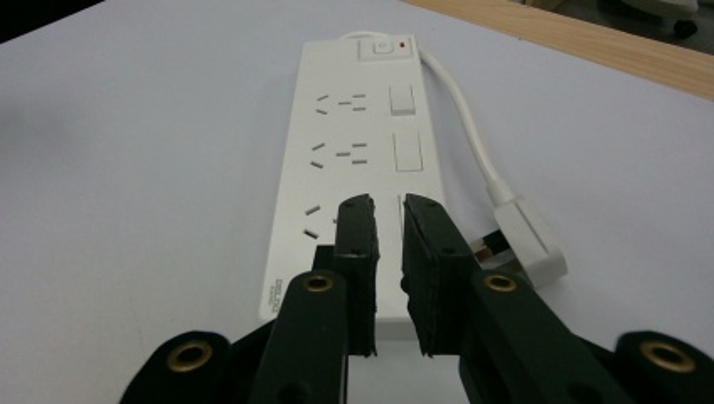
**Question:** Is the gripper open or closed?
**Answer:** The gripper is partly open, with a narrow gap between its jaws.

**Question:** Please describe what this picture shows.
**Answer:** A black two-jaw gripper is positioned in front of a white power strip with a cord and plug, which lies on a pale surface.

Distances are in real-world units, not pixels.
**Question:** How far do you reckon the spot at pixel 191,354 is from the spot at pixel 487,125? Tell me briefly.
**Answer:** Estimated: 23.1 centimeters.

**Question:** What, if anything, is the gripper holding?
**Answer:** Nothing.

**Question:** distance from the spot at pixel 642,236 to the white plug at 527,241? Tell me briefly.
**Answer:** About 8.3 centimeters apart.

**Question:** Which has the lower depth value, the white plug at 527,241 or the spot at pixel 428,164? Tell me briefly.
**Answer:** The white plug at 527,241 is nearer the lens.

